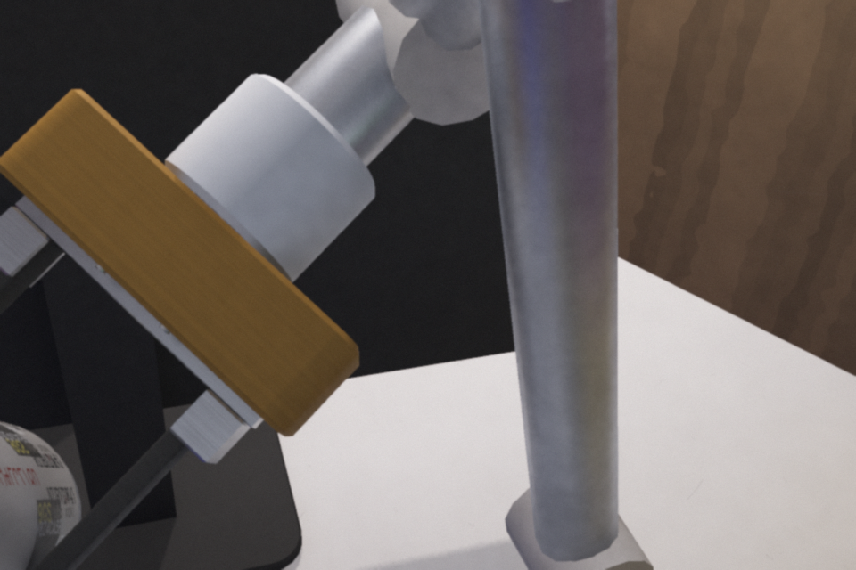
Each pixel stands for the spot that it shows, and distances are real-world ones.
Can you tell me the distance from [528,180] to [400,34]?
77 millimetres

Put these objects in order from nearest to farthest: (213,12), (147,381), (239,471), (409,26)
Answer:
1. (409,26)
2. (213,12)
3. (147,381)
4. (239,471)

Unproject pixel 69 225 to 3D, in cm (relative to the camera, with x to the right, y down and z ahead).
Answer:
(-13.5, -2.2, 43.2)

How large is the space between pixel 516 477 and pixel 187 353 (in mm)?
456

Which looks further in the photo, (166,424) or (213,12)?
(166,424)

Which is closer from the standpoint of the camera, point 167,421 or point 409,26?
point 409,26

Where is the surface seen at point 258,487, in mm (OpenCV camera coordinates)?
(-122, 146, 823)

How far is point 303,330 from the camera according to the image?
1.409 feet

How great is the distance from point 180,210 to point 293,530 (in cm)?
41.4

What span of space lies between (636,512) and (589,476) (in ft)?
0.93

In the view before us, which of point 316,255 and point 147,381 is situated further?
point 147,381

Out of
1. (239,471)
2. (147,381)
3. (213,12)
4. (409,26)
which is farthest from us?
(239,471)

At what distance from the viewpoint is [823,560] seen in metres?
0.82

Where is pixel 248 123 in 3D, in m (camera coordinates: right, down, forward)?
(-0.069, -0.062, 0.439)

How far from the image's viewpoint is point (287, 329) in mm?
429

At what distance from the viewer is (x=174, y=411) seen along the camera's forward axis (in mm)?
869

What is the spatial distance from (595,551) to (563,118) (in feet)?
1.02

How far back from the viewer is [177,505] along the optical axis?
0.81 metres

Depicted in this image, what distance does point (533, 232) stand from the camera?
453 mm

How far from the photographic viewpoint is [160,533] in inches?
31.06

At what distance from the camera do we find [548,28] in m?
0.38

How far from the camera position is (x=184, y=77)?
596 mm

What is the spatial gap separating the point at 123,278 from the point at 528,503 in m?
0.33
